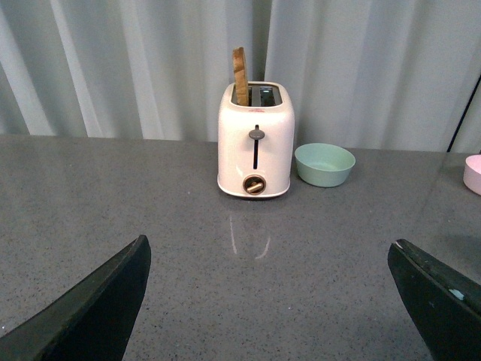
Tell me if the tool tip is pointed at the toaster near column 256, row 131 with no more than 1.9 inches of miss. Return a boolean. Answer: False
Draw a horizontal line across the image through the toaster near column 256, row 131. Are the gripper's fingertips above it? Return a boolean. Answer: False.
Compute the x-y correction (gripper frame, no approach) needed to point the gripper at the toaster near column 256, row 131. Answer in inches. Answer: Move 0.6 inches to the right and 3.4 inches down.
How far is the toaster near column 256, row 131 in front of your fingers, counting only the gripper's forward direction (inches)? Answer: 13.8 inches in the pointing direction.
